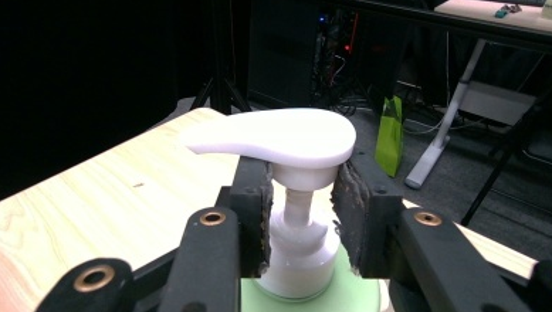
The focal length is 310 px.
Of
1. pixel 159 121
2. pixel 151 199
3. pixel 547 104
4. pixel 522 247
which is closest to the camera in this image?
pixel 151 199

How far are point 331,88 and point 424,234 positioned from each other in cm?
196.2

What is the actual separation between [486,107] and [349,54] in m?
0.856

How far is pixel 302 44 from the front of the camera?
58.77 inches

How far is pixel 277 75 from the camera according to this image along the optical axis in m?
1.645

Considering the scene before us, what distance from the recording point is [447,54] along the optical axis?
1542 mm

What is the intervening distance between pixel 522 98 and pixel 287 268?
5.260ft

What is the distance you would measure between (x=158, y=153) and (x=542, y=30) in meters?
0.932

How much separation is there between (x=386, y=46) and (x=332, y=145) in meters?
1.642

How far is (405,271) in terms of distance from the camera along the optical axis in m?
0.071

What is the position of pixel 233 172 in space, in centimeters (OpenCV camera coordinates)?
(-6.4, 2.5, 46.9)

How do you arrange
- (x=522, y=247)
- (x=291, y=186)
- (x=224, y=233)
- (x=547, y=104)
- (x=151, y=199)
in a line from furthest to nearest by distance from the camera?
(x=522, y=247) → (x=547, y=104) → (x=151, y=199) → (x=291, y=186) → (x=224, y=233)

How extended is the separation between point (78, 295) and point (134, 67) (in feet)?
4.638

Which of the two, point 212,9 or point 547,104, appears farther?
point 212,9

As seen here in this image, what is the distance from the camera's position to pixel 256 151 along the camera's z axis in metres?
0.090

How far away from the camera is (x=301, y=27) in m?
1.447

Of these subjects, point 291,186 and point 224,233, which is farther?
point 291,186

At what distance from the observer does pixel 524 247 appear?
115.1 cm

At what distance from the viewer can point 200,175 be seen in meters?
0.461

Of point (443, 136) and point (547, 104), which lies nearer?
point (547, 104)

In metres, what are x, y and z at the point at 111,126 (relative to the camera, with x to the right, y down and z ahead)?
(-0.711, -0.126, 1.326)

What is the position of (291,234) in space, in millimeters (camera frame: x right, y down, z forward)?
(5, 24, 96)

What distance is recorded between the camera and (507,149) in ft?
3.364
